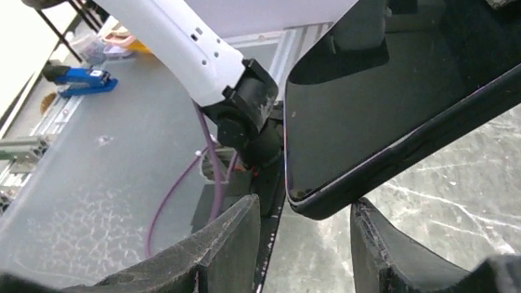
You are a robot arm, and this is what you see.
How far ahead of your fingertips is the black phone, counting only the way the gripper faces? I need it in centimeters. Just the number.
1.4
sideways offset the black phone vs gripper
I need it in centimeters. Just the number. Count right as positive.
+3.4
